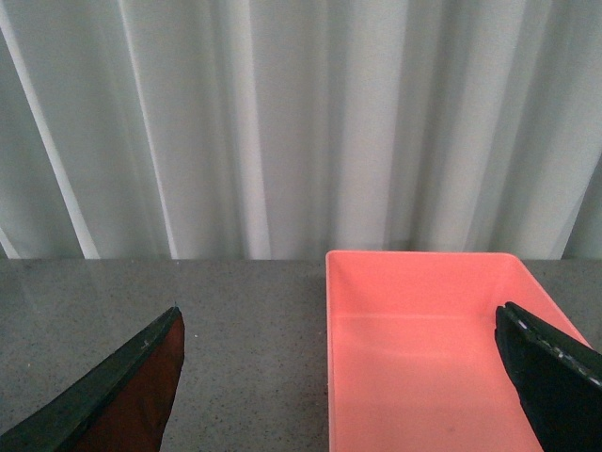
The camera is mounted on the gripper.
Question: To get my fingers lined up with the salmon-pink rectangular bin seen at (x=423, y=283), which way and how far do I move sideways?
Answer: Right by 15.9 centimeters.

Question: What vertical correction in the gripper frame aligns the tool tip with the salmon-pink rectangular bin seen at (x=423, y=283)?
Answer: Down by 25.1 centimeters.

